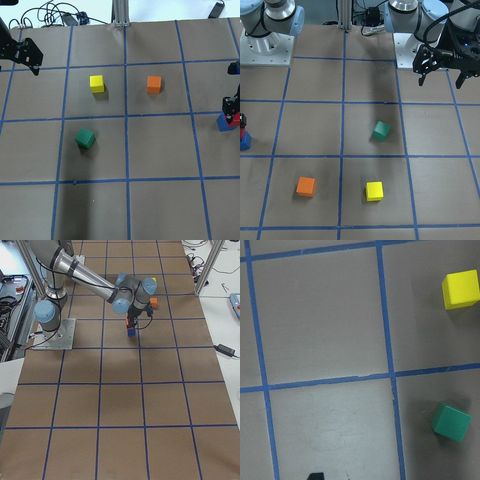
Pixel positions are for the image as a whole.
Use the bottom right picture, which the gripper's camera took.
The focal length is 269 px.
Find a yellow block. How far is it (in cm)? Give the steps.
Position in the image: (462, 289)
Edge pixels: (442, 292), (479, 286)
Size in pixels = √((479 - 442)² + (292 - 286)²) = 37 px
Real size ≈ 6.5 cm
Distance = focal length · real size / size in pixels = 269 · 6.5 / 37 = 47.3 cm
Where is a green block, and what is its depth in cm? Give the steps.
Position in the image: (451, 422)
Edge pixels: (434, 415), (467, 429)
Size in pixels = √((467 - 434)² + (429 - 415)²) = 36 px
Real size ≈ 6.3 cm
Distance = focal length · real size / size in pixels = 269 · 6.3 / 36 = 47.1 cm
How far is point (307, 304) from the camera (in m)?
0.502
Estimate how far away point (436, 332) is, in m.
0.501
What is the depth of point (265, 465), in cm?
52.5
